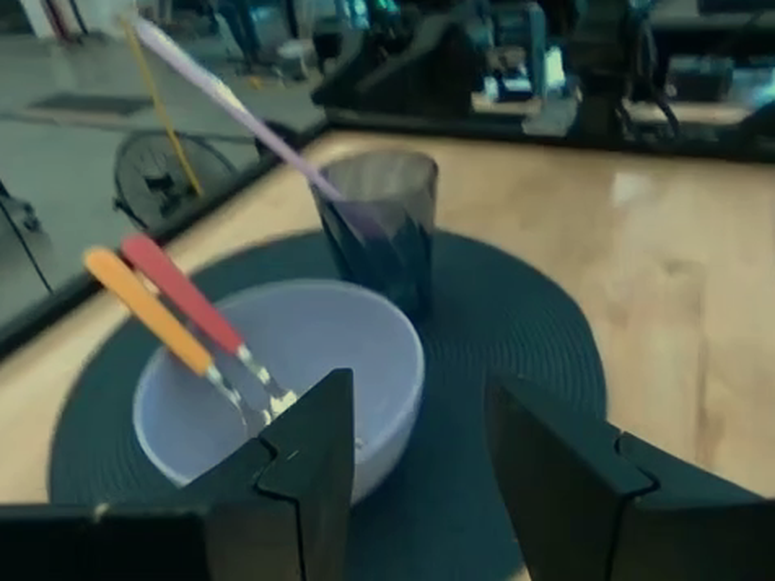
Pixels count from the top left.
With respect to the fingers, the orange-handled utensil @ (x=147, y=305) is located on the left.
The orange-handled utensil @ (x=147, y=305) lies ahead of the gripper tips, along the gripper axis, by 17.1 cm.
